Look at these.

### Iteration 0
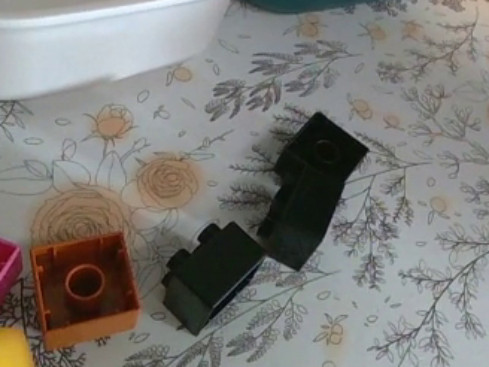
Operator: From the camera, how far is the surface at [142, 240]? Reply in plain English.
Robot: That's 9.8 inches.
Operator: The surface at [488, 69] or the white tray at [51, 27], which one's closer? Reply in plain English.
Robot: Pretty sure it's the white tray at [51, 27].
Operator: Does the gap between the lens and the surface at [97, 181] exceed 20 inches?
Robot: no

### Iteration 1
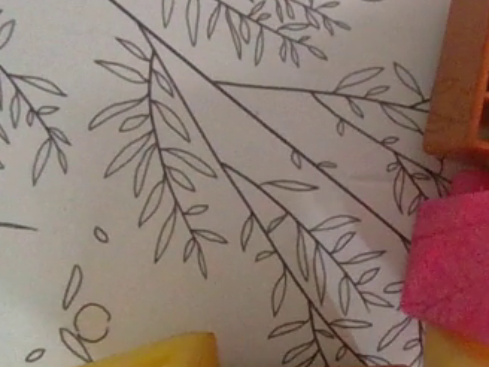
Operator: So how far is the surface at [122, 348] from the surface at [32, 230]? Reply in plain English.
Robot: Roughly 0.9 inches.

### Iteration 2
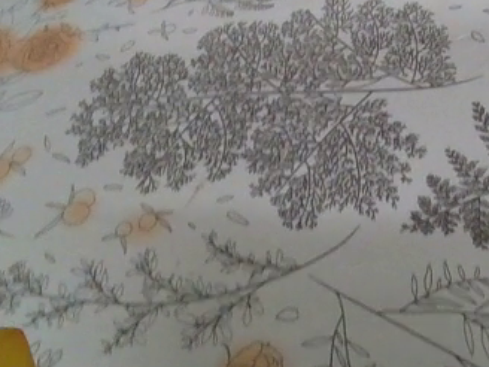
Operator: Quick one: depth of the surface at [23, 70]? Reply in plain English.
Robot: Estimated at 10.9 inches.
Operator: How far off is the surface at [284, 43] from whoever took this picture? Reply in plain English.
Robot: The depth is 9.3 inches.
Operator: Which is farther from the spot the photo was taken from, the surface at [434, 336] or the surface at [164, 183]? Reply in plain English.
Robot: The surface at [164, 183] lies farther out.
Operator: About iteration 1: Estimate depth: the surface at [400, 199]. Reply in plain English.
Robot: Its depth is about 3.9 inches.
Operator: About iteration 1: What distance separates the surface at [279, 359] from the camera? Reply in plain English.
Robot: Depth: 3.9 inches.
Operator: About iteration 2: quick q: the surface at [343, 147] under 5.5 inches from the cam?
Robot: no
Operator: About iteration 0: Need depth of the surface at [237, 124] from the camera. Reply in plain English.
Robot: 11.5 inches, roughly.
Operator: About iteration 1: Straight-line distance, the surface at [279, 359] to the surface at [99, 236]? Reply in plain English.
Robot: I get 1.4 inches.
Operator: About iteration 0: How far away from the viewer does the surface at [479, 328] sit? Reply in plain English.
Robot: The depth is 10.4 inches.
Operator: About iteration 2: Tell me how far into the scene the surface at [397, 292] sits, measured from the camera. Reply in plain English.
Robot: 6.7 inches from the camera.
